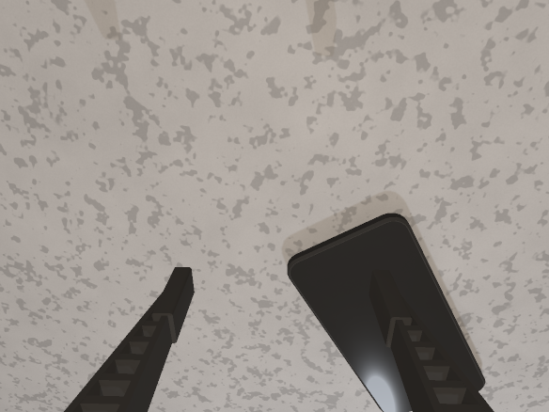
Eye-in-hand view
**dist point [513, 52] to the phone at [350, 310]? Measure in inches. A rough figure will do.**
Approximately 6 in.

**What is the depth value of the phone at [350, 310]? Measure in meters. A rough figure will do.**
The camera is 0.22 m from the phone at [350, 310].

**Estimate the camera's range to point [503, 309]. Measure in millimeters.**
The camera is 219 mm from point [503, 309].

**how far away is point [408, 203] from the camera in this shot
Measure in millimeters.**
It's about 192 mm away.

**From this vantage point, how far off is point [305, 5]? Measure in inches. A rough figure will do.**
It's about 6 in away.

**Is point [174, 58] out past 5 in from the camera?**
Yes.

